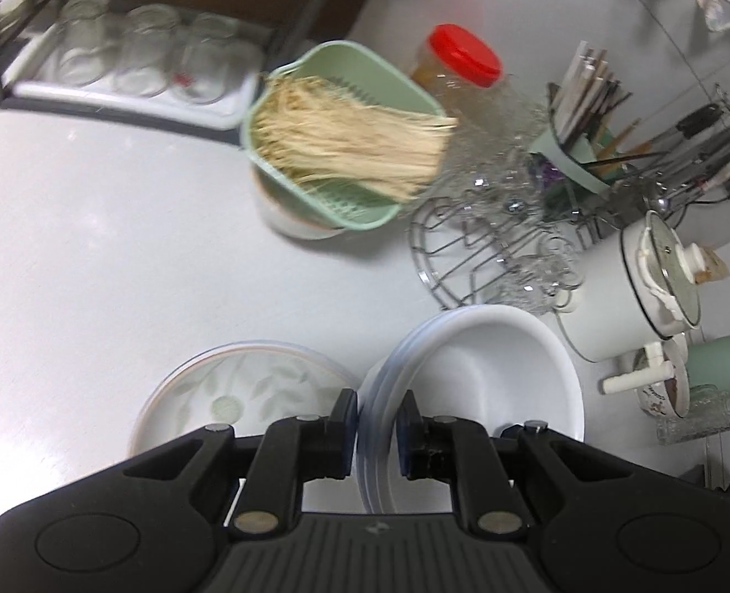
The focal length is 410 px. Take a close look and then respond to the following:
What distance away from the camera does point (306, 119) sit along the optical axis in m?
0.291

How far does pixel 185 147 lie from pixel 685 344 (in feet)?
3.020

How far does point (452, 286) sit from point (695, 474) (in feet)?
2.650

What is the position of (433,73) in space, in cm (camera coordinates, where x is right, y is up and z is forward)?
(6.9, 23.3, 38.5)

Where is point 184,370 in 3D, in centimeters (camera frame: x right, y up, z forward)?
(-11.9, -4.8, 25.2)

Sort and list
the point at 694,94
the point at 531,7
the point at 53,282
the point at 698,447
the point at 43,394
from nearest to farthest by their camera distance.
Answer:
the point at 43,394, the point at 53,282, the point at 531,7, the point at 694,94, the point at 698,447

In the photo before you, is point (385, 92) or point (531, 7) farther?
point (531, 7)

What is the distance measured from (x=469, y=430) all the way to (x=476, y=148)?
0.346 meters

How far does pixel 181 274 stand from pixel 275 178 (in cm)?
11.0

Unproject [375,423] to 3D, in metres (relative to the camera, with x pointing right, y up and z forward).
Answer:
(0.003, -0.044, 0.141)

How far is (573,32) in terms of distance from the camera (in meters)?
0.391

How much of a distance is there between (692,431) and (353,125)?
0.761m

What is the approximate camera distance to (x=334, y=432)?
10.9 centimetres

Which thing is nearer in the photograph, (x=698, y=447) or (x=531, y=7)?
(x=531, y=7)

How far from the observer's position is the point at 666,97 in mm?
452

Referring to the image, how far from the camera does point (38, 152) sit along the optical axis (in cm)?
27.3

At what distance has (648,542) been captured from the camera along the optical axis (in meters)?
0.045

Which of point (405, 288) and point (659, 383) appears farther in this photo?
point (659, 383)

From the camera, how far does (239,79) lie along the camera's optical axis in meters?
0.389

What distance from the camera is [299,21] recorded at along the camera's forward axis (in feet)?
0.850

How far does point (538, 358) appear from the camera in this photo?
0.610 ft

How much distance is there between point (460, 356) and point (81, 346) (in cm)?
26.0

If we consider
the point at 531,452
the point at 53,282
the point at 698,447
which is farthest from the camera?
the point at 698,447
